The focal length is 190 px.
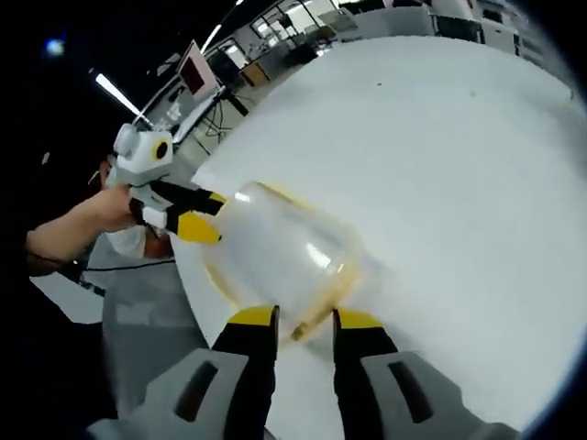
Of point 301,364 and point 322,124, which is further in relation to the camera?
point 322,124

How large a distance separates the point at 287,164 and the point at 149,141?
228mm

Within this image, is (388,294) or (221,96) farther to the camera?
(221,96)

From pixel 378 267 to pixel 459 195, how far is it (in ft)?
0.40

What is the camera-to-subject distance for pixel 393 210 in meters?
0.19

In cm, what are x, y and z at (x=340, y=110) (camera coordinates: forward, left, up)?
(33.7, -8.0, 22.6)

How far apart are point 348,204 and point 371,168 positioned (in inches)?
2.39

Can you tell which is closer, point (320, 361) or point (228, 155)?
point (320, 361)

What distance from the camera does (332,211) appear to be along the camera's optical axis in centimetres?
23.6

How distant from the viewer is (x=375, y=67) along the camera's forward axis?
0.38 meters

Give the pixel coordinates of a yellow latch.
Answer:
[316,316]

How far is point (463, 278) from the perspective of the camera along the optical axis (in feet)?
0.41

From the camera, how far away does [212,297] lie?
27.3 centimetres

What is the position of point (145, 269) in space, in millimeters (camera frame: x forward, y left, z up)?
(330, 354, -104)

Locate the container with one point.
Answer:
[284, 252]

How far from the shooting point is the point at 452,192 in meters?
0.16

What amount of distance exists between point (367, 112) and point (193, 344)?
1.684 ft

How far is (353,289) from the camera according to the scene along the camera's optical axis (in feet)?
0.58

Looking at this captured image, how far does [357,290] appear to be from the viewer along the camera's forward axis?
176 mm
